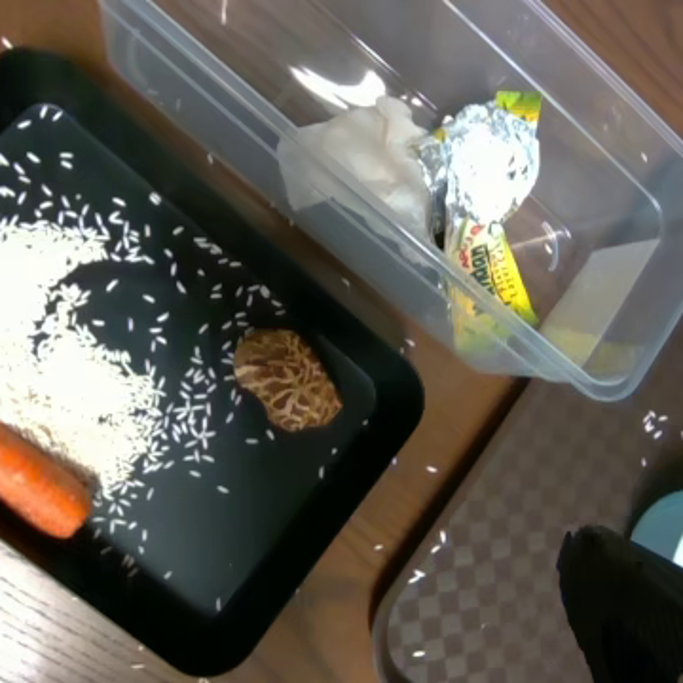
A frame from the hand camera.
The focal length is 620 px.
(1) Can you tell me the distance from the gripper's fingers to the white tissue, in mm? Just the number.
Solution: 292
